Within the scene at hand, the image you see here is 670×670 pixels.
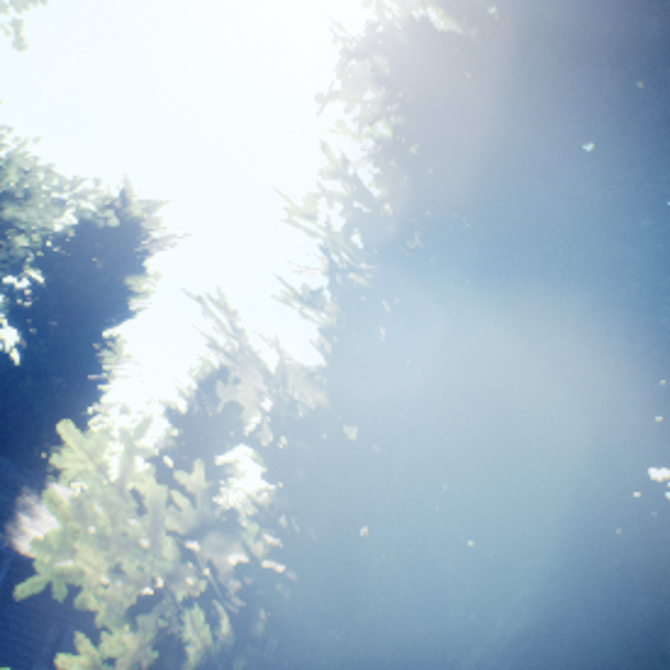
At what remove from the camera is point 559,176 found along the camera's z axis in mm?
7195

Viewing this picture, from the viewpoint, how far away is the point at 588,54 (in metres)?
8.12

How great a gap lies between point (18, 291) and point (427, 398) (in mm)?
29373

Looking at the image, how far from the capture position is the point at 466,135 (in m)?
6.82

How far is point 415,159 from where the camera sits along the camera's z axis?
23.4 feet

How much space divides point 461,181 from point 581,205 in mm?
1423

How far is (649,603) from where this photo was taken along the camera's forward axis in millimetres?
5981

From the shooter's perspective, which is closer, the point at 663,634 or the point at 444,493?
the point at 663,634

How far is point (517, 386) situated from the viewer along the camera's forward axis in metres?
6.30

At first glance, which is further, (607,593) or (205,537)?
(205,537)

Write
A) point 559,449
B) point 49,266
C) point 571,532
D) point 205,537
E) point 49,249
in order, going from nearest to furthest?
point 571,532 → point 559,449 → point 205,537 → point 49,249 → point 49,266

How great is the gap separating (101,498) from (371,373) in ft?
8.02

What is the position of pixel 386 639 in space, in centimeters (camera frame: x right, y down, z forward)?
(38, 207, 564)

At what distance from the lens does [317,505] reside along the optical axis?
6.46 meters

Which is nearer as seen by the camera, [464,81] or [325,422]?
[325,422]

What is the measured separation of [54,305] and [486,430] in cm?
2908

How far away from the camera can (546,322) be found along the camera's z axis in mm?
5809

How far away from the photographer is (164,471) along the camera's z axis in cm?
3864

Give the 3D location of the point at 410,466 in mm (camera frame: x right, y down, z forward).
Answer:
(652, 1055, 6593)

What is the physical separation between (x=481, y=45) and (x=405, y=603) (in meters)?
5.10

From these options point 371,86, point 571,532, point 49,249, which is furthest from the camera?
point 49,249

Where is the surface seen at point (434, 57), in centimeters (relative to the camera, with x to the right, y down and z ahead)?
(113, -309, 830)

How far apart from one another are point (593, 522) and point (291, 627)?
216cm
